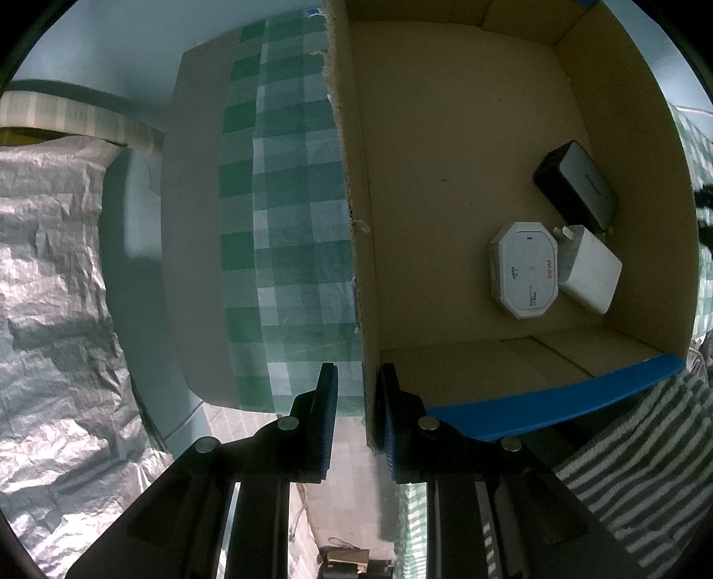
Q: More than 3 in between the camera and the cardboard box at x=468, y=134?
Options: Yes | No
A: Yes
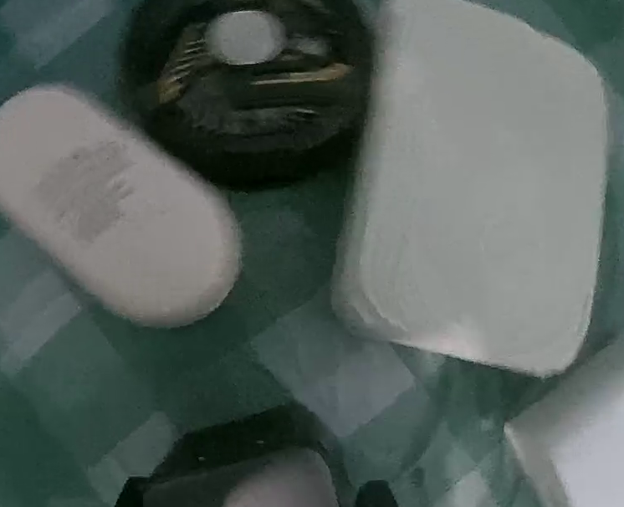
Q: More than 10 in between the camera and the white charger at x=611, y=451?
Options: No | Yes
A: No
